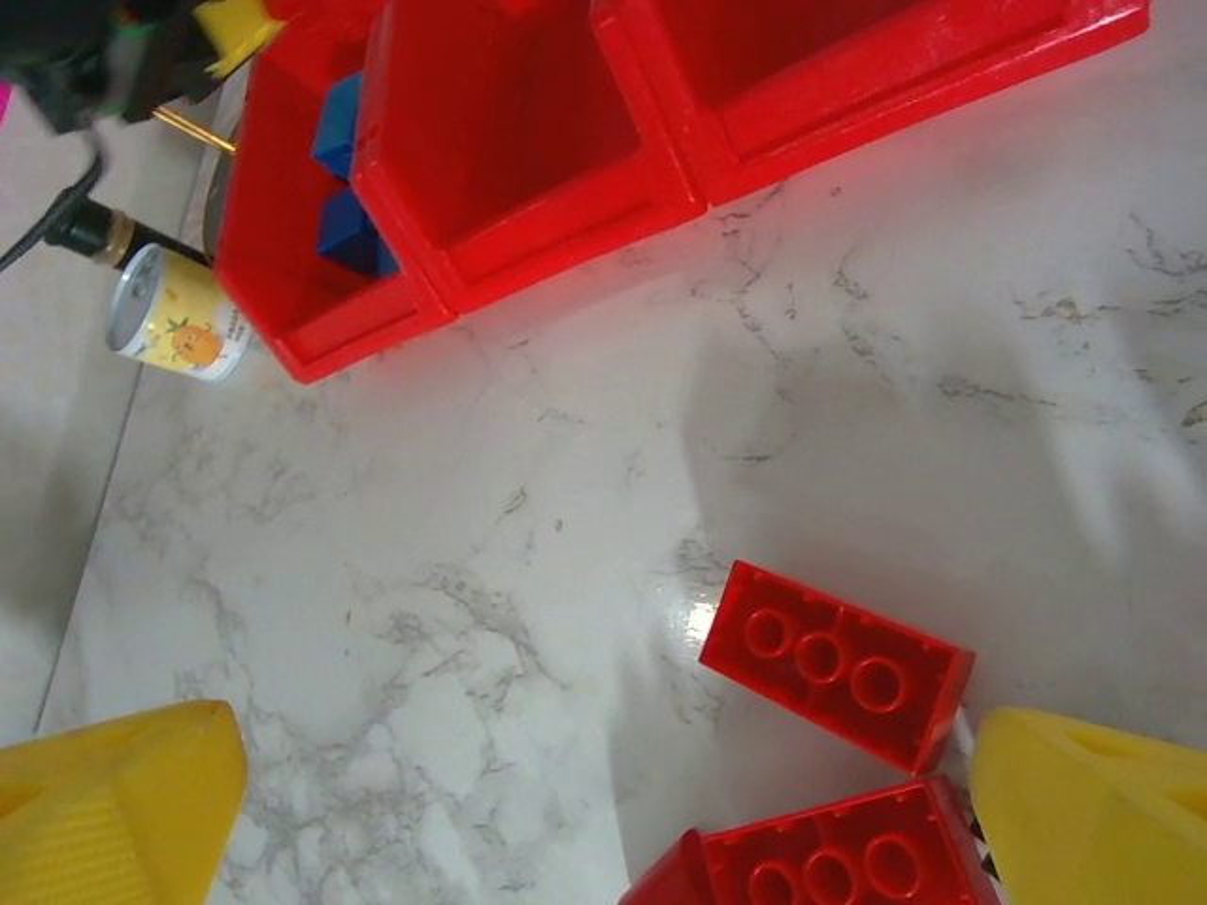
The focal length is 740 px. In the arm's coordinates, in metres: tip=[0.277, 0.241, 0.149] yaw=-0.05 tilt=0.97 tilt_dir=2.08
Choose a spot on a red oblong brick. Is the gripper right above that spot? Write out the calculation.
Red oblong brick: pixel (838, 662)
Where the gripper would land: (900, 738)
Gap right in the picture ≈ -0.014 m
Gap up in the picture ≈ 0.018 m
Picture right, in the arm's axes = (cos(yaw), sin(yaw)) = (cos(-0.05), sin(-0.05)) = (0.999, -0.050)
Picture up, in the arm's axes = (-sin(yaw), cos(yaw)) = (0.050, 0.999)
Move = gap right · picture right + gap up · picture up = -0.014 · (0.999, -0.050) + 0.018 · (0.050, 0.999) = (-0.013, 0.019) m
Goal = tip + move = (0.277, 0.241) + (-0.013, 0.019) = (0.264, 0.260) m
Length of the move = √((-0.013)² + 0.019²) = 0.023 m
Lined up (within 0.02 m)? 0.023 ≥ 0.02, so no
